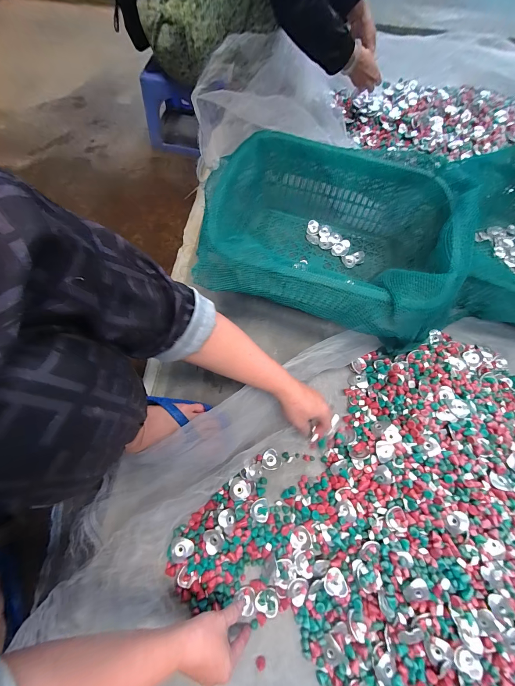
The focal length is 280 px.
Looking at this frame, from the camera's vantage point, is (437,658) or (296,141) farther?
(296,141)

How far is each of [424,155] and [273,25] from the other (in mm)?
514

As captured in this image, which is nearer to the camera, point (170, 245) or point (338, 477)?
point (338, 477)

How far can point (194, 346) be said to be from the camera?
0.333 meters

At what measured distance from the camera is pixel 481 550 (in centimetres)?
43.0

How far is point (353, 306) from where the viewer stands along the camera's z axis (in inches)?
18.85

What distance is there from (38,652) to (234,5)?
3.615ft

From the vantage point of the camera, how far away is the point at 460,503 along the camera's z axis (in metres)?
0.452

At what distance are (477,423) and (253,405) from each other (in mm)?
407

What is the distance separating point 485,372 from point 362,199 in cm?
47.0

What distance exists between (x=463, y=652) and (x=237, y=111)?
1136 millimetres

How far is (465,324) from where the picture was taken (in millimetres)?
633

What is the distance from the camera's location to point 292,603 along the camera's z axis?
0.431 metres

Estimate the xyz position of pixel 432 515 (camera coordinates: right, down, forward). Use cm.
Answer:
(28.5, 28.1, 45.1)

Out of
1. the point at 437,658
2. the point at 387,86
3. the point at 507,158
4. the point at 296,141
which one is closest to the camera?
the point at 437,658

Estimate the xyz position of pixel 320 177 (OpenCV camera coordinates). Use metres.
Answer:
(0.145, -0.382, 0.638)

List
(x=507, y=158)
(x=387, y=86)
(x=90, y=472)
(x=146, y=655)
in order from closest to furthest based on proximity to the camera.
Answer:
1. (x=90, y=472)
2. (x=146, y=655)
3. (x=507, y=158)
4. (x=387, y=86)

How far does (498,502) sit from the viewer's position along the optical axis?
0.449 metres

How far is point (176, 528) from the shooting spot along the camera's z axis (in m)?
0.461

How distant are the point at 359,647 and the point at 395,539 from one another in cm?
16.0

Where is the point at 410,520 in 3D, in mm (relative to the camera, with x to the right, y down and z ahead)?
(249, 290, 451)

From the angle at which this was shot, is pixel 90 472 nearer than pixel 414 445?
Yes

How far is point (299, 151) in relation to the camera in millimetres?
600
